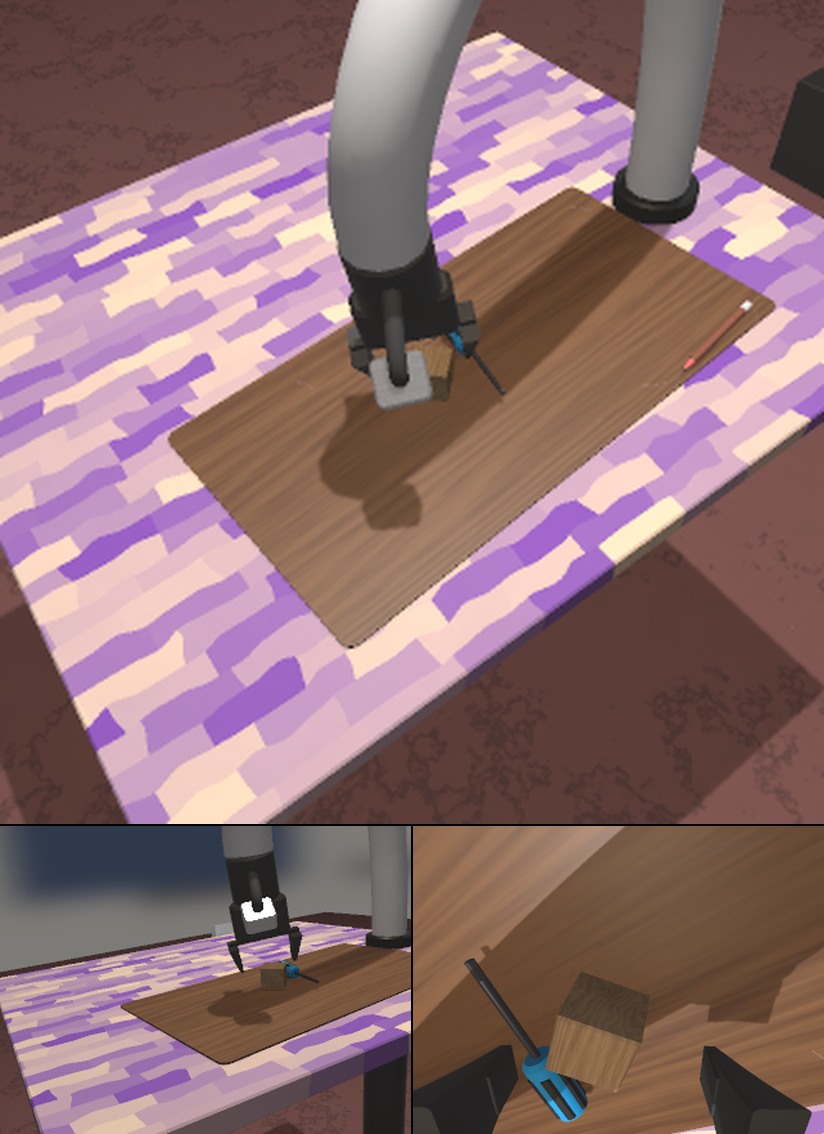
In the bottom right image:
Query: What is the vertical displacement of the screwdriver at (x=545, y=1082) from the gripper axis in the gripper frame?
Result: down by 3.5 centimetres
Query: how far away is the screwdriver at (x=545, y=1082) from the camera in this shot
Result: 15.7 centimetres
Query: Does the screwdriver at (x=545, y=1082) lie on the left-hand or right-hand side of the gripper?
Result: left
